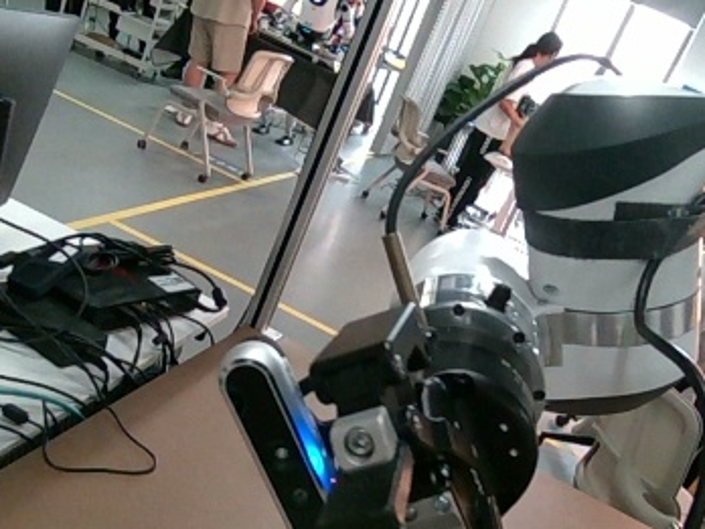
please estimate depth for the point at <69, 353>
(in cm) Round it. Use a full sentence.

In this image, the depth of the point at <69, 353> is roughly 113 centimeters.

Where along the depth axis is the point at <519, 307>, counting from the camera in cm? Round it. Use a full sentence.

In camera coordinates, the point at <519, 307> has a depth of 44 centimeters.

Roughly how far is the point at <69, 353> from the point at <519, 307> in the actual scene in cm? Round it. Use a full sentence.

The distance separating the point at <69, 353> and the point at <519, 307> is roughly 85 centimeters.

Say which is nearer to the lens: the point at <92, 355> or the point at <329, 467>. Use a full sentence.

The nearer to the camera, of the point at <92, 355> and the point at <329, 467>, is the point at <329, 467>.

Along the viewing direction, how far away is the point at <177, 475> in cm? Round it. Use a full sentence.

As far as I can tell, the point at <177, 475> is 98 centimeters from the camera.

